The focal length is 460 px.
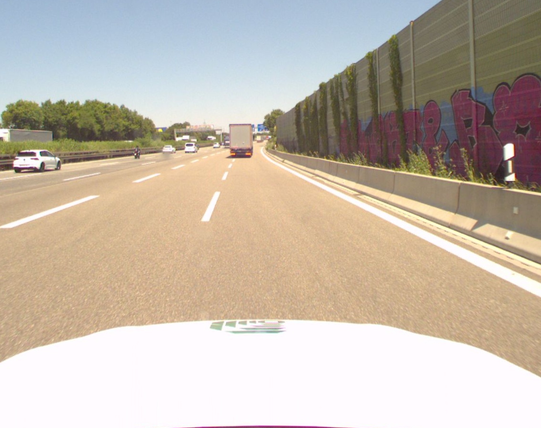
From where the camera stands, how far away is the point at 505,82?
1028cm

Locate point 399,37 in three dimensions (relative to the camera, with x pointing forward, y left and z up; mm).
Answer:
(16364, -4669, 6342)

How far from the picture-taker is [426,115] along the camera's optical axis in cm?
1464

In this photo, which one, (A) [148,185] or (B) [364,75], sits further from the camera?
(B) [364,75]

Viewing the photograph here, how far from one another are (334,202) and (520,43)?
5543 millimetres

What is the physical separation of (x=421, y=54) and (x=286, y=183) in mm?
7056

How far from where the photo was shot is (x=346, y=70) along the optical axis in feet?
78.5

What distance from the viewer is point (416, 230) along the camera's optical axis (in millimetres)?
8468

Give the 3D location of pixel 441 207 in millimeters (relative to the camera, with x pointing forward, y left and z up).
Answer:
(9333, -3312, 180)

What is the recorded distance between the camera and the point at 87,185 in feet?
63.4

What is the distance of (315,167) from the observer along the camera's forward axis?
24671mm

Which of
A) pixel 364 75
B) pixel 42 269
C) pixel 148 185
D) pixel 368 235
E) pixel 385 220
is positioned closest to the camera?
pixel 42 269

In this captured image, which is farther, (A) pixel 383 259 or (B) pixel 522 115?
(B) pixel 522 115

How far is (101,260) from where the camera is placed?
20.8 feet

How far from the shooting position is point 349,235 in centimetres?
803

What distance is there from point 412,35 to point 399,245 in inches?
411

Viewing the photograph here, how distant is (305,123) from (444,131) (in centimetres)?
2684

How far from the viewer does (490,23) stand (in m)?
10.6

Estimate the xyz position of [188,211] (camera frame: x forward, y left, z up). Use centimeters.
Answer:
(1122, 203, 10)

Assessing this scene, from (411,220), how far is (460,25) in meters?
5.91

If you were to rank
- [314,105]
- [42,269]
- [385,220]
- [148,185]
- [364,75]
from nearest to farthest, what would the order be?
1. [42,269]
2. [385,220]
3. [148,185]
4. [364,75]
5. [314,105]

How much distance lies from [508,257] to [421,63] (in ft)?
32.1

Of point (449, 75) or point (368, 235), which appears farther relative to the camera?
point (449, 75)
